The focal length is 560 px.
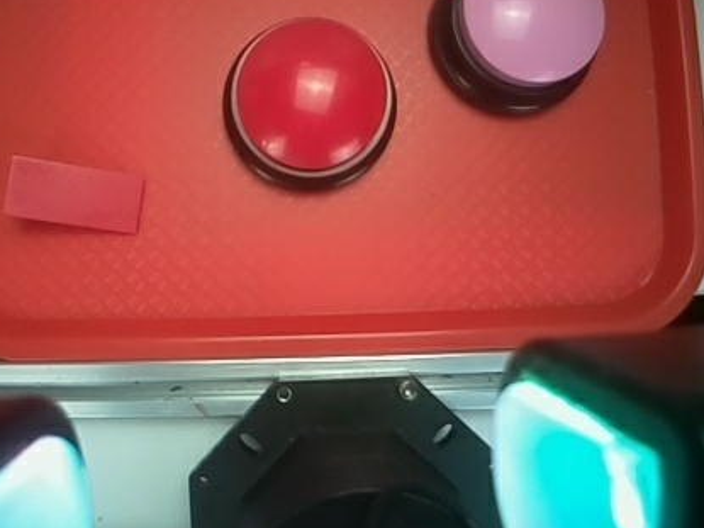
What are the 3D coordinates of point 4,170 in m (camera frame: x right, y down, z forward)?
(-0.180, -0.048, 0.269)

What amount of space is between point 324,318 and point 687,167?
0.686 feet

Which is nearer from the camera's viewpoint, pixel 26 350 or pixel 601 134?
pixel 26 350

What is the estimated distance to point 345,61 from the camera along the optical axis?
0.257 m

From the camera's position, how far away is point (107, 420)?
275 mm

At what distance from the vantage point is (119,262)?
278 mm

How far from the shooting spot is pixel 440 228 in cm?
29.7

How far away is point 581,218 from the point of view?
306 millimetres

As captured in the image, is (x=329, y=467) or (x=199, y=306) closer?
(x=329, y=467)

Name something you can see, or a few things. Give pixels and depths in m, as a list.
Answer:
- red button [309, 97]: 0.257 m

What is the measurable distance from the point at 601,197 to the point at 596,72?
0.225 feet

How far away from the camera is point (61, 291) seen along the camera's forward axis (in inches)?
10.83

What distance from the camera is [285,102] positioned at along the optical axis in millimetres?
257

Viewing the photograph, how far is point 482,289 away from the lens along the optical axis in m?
0.300

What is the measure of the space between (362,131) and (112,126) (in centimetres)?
13.0

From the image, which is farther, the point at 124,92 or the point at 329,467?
the point at 124,92

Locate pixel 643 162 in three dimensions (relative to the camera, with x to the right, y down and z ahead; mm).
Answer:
(160, -55, 311)

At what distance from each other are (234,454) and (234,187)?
0.131 metres
